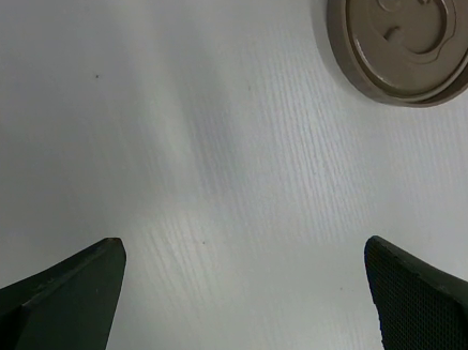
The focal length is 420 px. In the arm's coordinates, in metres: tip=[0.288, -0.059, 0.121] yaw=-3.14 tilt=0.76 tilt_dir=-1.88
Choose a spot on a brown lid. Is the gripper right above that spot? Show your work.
Brown lid: pixel (414, 3)
Spot straight below the gripper: (194, 201)
Gap right in the picture ≈ 0.142 m
Gap up in the picture ≈ 0.120 m
Picture right, in the arm's axes = (cos(yaw), sin(yaw)) = (cos(-3.14), sin(-3.14)) = (-1.000, -0.002)
Picture up, in the arm's axes = (-sin(yaw), cos(yaw)) = (0.002, -1.000)
Move = gap right × picture right + gap up × picture up = 0.142 × (-1.000, -0.002) + 0.120 × (0.002, -1.000) = (-0.142, -0.120) m
Goal = tip + move = (0.288, -0.059) + (-0.142, -0.120) = (0.146, -0.179) m
Distance to move = √((-0.142)² + (-0.120)²) = 0.186 m
Lined up (within 0.02 m)? 0.186 ≥ 0.02, so no
